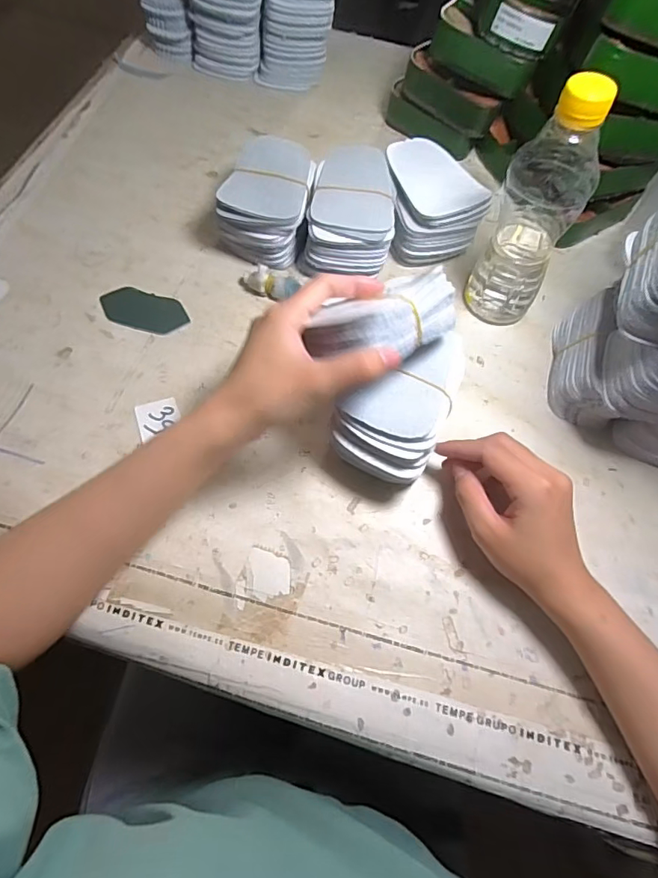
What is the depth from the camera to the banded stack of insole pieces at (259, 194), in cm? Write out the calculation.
Opposite edges: (277, 137), (248, 262)
Actual span across the line of sight ≈ 11.7 cm
Apparent span = sqrt((277 - 248)^2 + (262 - 137)^2) = 128 px
Focal length ≈ 500 px
Depth = focal length * actual span / apparent span = 500 * 11.7 / 128 = 45.7 cm
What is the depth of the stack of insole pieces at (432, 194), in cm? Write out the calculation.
Opposite edges: (422, 138), (422, 266)
Actual span across the line of sight ≈ 12.0 cm
Apparent span = 266 - 138 = 128 px
Depth = focal length * actual span / apparent span = 500 * 12.0 / 128 = 46.9 cm
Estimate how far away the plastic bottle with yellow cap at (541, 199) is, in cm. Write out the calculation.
Opposite edges: (607, 77), (475, 317)
Actual span across the line of sight ≈ 20.8 cm
Apparent span = sqrt((607 - 475)^2 + (317 - 77)^2) = 274 px
Depth = focal length * actual span / apparent span = 500 * 20.8 / 274 = 38.0 cm
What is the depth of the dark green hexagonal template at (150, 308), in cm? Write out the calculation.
Opposite edges: (99, 298), (190, 322)
Actual span across the line of sight ≈ 8.1 cm
Apparent span = sqrt((190 - 99)^2 + (322 - 298)^2) = 94 px
Depth = focal length * actual span / apparent span = 500 * 8.1 / 94 = 43.1 cm
